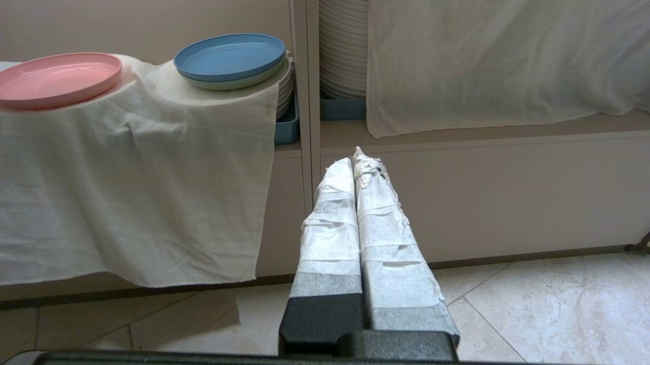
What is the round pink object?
A plate
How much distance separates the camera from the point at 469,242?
Somewhere near 74.6 centimeters.
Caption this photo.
A robot gripper with taped fingers points toward shelves with plates and draped white cloth.
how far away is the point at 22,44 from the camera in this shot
Close to 69.6 centimeters.
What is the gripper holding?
The gripper isn't holding anything.
